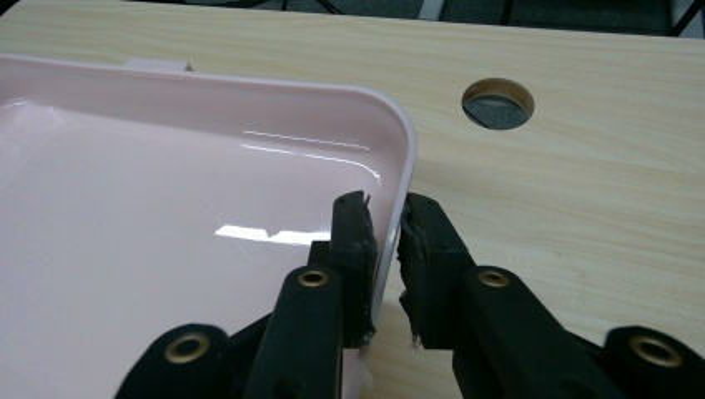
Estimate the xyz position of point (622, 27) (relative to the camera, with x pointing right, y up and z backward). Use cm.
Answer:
(85.2, 54.0, -112.9)

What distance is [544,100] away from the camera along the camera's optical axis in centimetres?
25.5

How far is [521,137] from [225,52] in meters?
0.263

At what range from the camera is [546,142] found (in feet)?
0.784

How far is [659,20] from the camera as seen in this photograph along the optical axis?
1121mm

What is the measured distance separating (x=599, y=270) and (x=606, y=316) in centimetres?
2.5

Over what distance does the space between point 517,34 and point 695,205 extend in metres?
0.173

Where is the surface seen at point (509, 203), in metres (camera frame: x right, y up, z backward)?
(0.097, -0.003, -0.222)

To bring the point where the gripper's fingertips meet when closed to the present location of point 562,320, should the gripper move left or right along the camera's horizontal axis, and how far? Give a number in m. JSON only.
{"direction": "right", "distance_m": 0.101}

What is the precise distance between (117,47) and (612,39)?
443 millimetres

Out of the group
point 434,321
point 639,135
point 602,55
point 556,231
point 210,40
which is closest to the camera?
point 434,321

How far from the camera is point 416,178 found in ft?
0.786

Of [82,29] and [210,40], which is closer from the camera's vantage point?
[210,40]

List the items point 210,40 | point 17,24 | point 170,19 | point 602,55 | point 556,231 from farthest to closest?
point 17,24
point 170,19
point 210,40
point 602,55
point 556,231

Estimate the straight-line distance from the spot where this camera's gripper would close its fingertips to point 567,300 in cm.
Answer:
14.0

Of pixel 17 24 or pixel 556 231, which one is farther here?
pixel 17 24

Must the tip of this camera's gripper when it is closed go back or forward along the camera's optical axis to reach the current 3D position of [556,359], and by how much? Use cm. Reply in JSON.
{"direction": "back", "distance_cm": 6.2}

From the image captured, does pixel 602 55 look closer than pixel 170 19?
Yes

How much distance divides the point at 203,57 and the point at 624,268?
0.357 meters

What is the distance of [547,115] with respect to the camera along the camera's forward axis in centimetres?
24.9

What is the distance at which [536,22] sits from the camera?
1.189 m

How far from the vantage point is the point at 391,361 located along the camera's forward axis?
0.618ft

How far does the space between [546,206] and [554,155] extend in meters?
0.039

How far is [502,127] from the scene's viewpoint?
0.830 feet

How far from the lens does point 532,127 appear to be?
0.246 meters

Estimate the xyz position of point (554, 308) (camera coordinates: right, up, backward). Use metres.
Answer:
(0.107, -0.058, -0.190)

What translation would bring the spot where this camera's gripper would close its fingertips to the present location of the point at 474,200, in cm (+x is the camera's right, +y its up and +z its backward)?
(6.8, 0.6, -11.3)
